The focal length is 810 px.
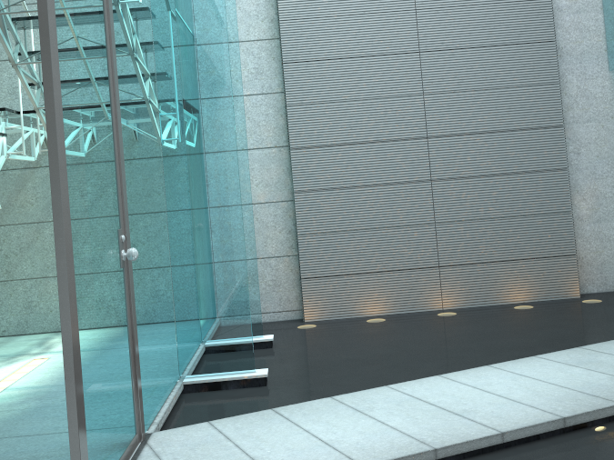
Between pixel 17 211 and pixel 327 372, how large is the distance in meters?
2.92

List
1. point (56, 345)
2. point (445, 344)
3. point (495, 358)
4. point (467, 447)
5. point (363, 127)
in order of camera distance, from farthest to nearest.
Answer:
1. point (363, 127)
2. point (56, 345)
3. point (445, 344)
4. point (495, 358)
5. point (467, 447)

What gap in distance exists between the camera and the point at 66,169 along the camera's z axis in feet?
7.70

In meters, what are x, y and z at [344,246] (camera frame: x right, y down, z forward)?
(0.27, 0.12, 5.80)

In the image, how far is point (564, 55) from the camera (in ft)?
19.5

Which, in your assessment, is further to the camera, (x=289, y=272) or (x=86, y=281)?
(x=289, y=272)

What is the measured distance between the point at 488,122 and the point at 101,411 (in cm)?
396

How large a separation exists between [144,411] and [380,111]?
3.20 meters

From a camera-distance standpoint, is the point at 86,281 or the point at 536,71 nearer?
the point at 86,281

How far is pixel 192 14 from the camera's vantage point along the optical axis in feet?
13.2

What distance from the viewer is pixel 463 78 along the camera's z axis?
5742mm

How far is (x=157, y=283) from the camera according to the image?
145 inches

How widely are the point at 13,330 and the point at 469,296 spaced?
332 cm

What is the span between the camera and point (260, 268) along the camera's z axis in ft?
19.6

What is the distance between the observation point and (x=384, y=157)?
5774 millimetres

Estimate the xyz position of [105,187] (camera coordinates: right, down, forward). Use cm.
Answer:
(-70, -15, 282)

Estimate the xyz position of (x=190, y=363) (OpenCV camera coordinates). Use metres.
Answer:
(-0.58, 0.66, 4.10)

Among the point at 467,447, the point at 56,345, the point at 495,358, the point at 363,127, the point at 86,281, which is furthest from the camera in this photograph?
the point at 363,127

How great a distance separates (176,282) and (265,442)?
131cm

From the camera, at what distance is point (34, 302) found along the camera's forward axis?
596cm

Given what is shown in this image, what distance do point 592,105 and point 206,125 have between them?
10.8ft

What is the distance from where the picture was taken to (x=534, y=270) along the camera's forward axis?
19.1 ft

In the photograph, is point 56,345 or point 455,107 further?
point 455,107
